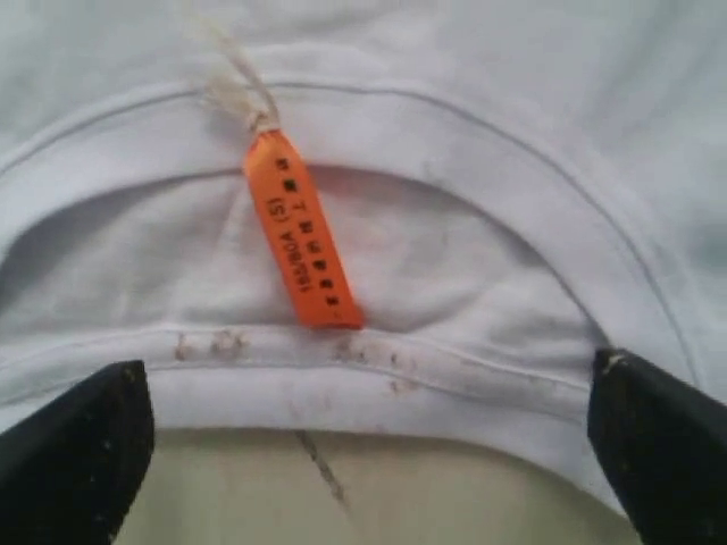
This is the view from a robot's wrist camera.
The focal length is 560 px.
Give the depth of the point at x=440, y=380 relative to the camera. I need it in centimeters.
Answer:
The camera is 14.8 centimeters from the point at x=440, y=380.
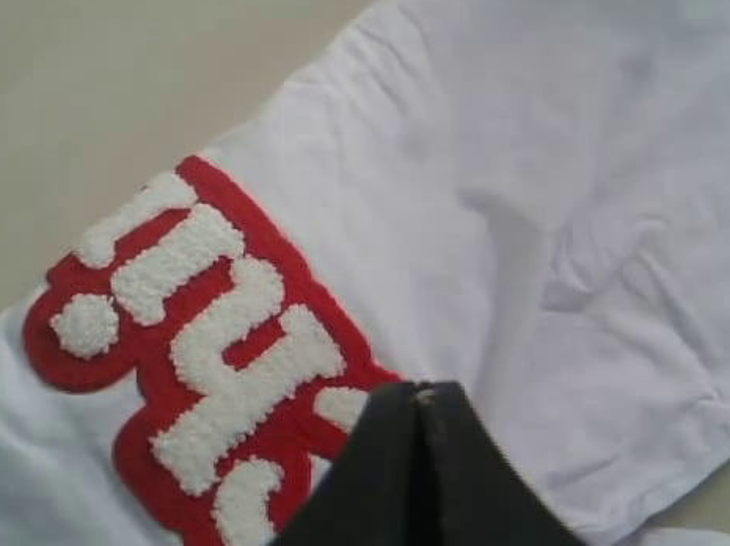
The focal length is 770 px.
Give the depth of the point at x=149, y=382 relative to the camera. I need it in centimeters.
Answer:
The camera is 25.1 centimeters from the point at x=149, y=382.
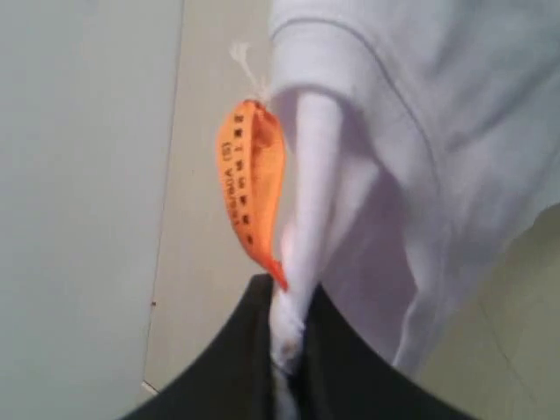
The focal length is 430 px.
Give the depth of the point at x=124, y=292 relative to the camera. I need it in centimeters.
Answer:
The camera is 54.0 centimeters from the point at x=124, y=292.
